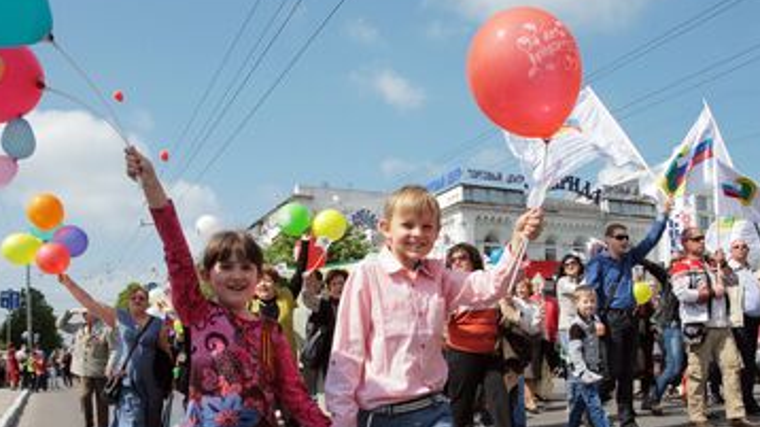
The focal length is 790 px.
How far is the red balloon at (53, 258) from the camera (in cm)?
518.8
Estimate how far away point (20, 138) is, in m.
4.619
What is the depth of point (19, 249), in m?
5.418
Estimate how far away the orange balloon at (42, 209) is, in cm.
523.4
